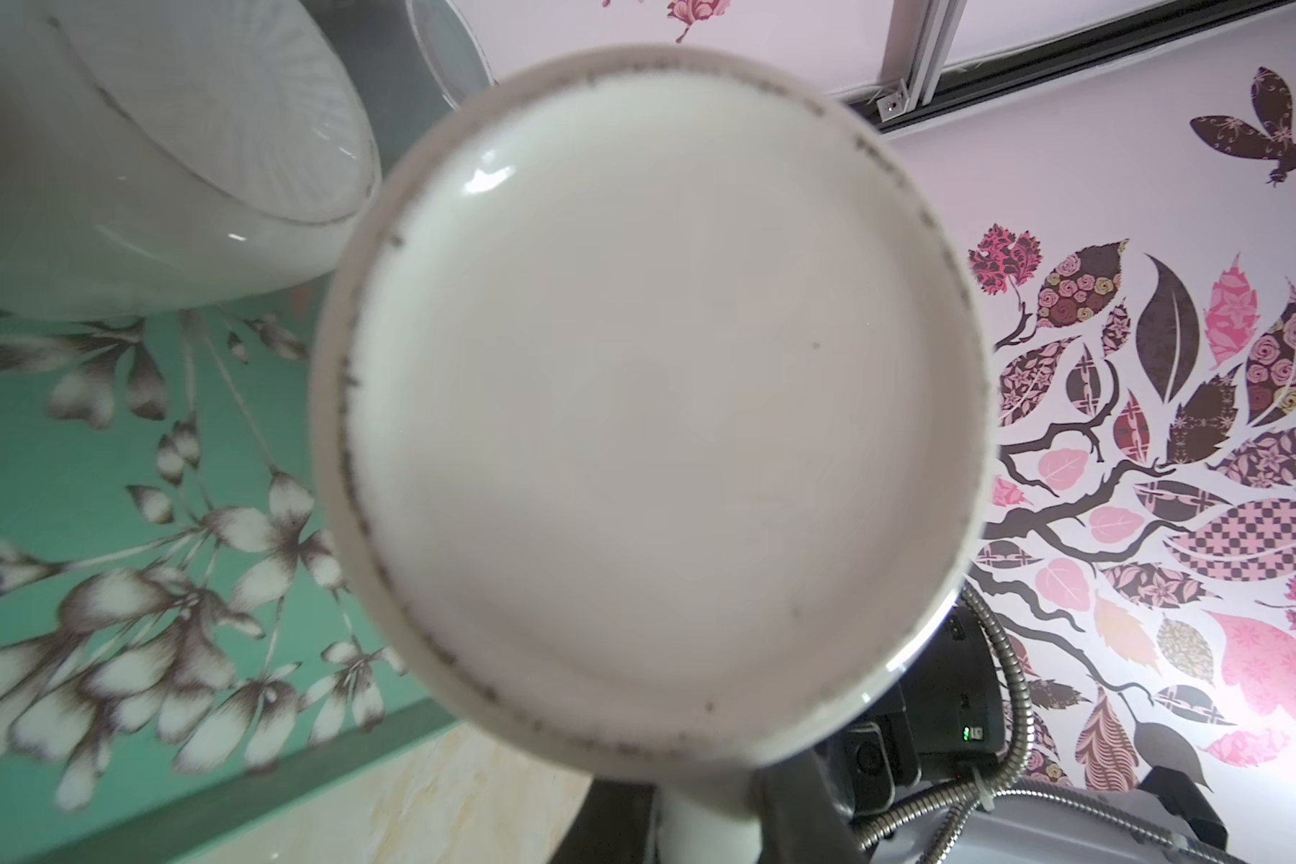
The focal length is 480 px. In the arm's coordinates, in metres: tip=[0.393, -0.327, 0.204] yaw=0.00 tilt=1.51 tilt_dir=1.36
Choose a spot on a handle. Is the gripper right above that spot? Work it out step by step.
Handle: at (711, 826)
Where the gripper would land: (44, 785)
Gap right in the image ≈ -0.012 m, ignoring height (the point only appears right of the landing spot because of the viewpoint)
Gap up in the image ≈ -0.023 m
Image right, in the arm's axes = (cos(yaw), sin(yaw)) = (cos(0.00), sin(0.00)) = (1.000, 0.000)
Image up, in the arm's axes = (-sin(yaw), cos(yaw)) = (0.000, 1.000)
Move = gap right × image right + gap up × image up = -0.012 × (1.000, 0.000) + (-0.023) × (0.000, 1.000) = (-0.012, -0.023) m
New position = tip + move = (0.393, -0.327) + (-0.012, -0.023) = (0.381, -0.350) m
Length of the move = √((-0.012)² + (-0.023)²) = 0.026 m
Lined up (within 0.02 m)? 0.026 ≥ 0.02, so no
